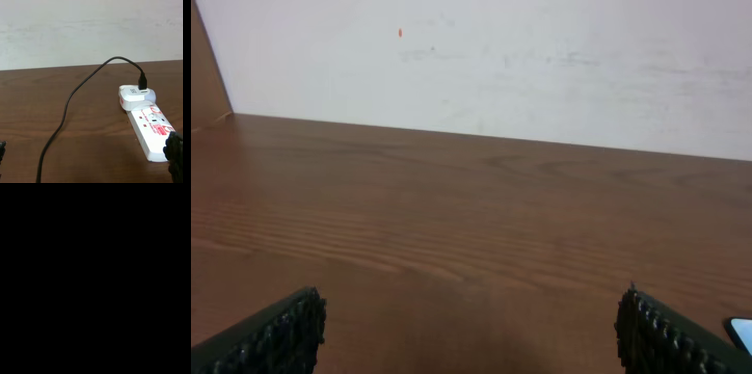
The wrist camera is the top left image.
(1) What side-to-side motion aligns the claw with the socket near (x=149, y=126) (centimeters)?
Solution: 12.7 centimeters to the right or so.
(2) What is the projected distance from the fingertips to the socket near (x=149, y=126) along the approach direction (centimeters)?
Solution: 17.4 centimeters forward.
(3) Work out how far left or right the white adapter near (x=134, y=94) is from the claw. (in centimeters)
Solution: From here, 11.0 centimeters to the right.
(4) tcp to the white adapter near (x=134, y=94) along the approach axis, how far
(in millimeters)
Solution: 231 millimeters ahead.
